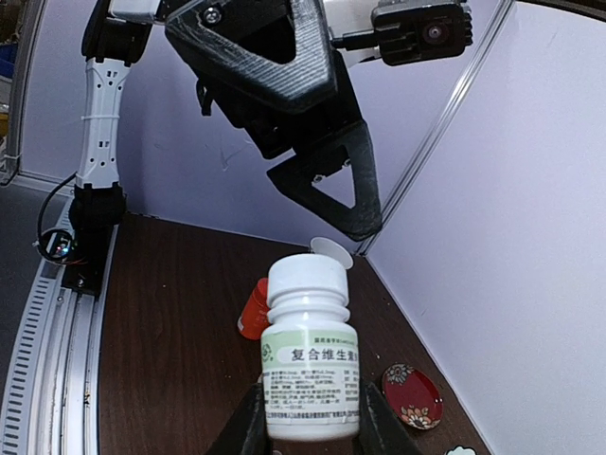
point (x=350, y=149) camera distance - 175 mm
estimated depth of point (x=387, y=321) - 755 mm
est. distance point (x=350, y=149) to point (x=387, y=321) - 668 mm
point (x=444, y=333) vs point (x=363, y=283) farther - point (x=363, y=283)
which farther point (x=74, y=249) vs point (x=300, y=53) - point (x=74, y=249)
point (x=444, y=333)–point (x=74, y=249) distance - 828 mm
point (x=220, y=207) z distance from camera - 783 mm
